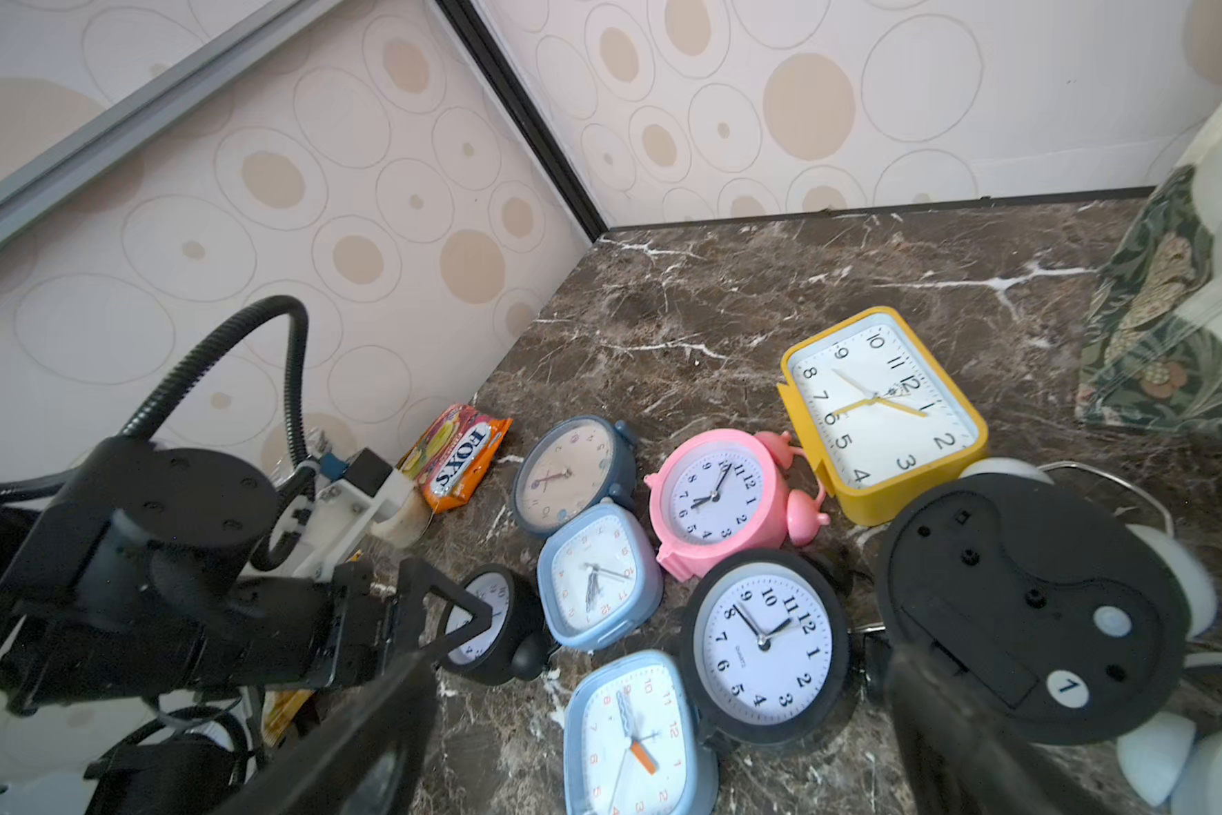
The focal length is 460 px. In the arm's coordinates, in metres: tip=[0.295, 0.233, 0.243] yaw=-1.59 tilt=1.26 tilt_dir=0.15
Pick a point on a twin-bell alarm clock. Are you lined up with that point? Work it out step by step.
Twin-bell alarm clock: at (724, 504)
Going straight down, the gripper lands at: (861, 800)
Offset right in the image ~ -0.049 m
Offset up in the image ~ 0.167 m
Image right, in the arm's axes = (cos(yaw), sin(yaw)) = (cos(-1.59), sin(-1.59)) = (-0.019, -1.000)
Image up, in the arm's axes = (-sin(yaw), cos(yaw)) = (1.000, -0.019)
Move = offset right * image right + offset up * image up = -0.049 * (-0.019, -1.000) + 0.167 * (1.000, -0.019) = (0.168, 0.046) m
New position = tip + move = (0.295, 0.233) + (0.168, 0.046) = (0.463, 0.279) m
Length of the move = sqrt(0.168**2 + 0.046**2) = 0.174 m
Lined up (within 0.02 m)? 0.174 >= 0.02, so no
